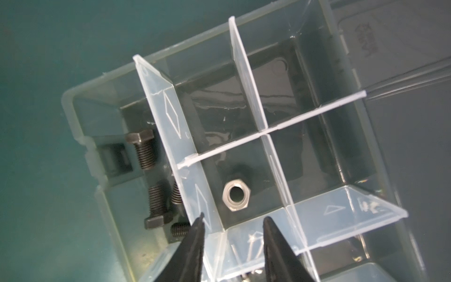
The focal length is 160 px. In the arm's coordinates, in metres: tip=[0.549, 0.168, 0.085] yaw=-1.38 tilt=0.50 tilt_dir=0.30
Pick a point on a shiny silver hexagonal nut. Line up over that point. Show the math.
Shiny silver hexagonal nut: pixel (235, 186)
Going straight down, the gripper lands at: (232, 194)
Gap right in the picture ≈ 0.003 m
Gap up in the picture ≈ 0.006 m
Picture right, in the arm's axes = (cos(yaw), sin(yaw)) = (cos(-1.38), sin(-1.38)) = (0.190, -0.982)
Picture up, in the arm's axes = (-sin(yaw), cos(yaw)) = (0.982, 0.190)
Move = gap right * picture right + gap up * picture up = 0.003 * (0.190, -0.982) + 0.006 * (0.982, 0.190) = (0.006, -0.002) m
Target = tip + move = (0.549, 0.168) + (0.006, -0.002) = (0.555, 0.166) m
Length of the move = sqrt(0.006^2 + (-0.002)^2) = 0.006 m
Lined up before moving (within 0.02 m)? 0.006 < 0.02, so yes
